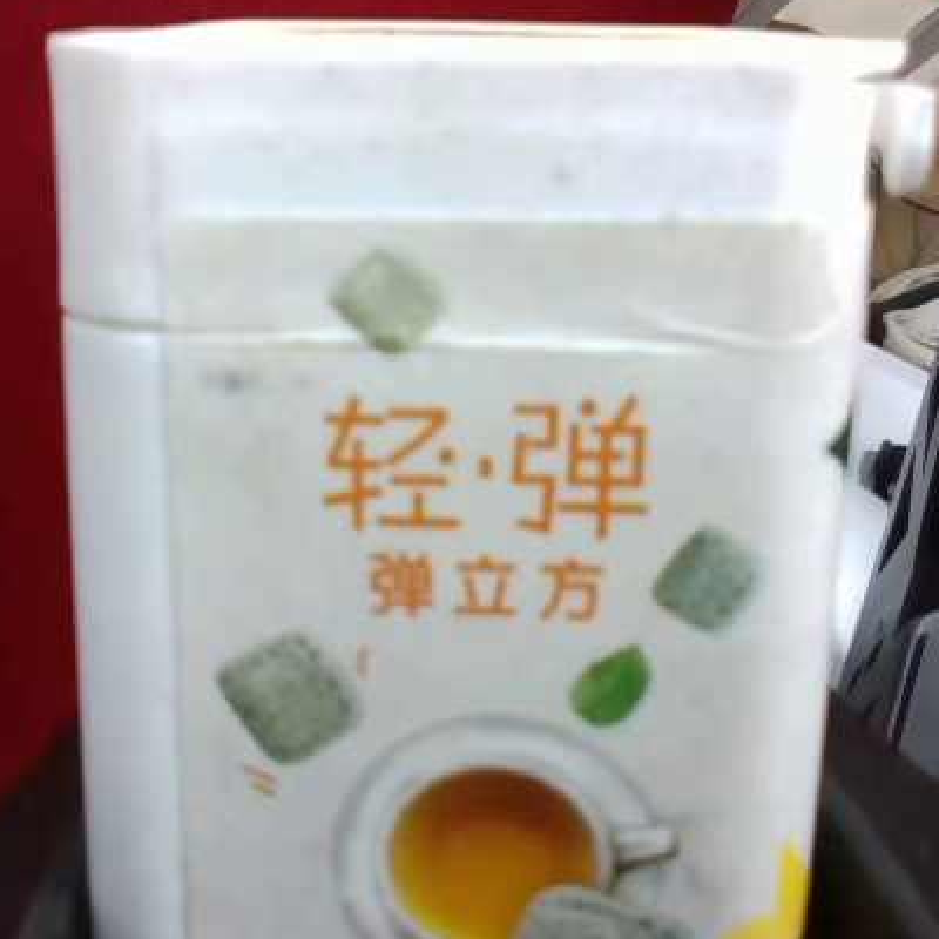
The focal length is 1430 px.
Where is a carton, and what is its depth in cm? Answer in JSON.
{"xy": [463, 442], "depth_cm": 7.4}
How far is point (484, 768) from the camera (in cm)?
7.7
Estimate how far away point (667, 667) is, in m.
0.076
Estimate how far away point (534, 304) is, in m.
0.072
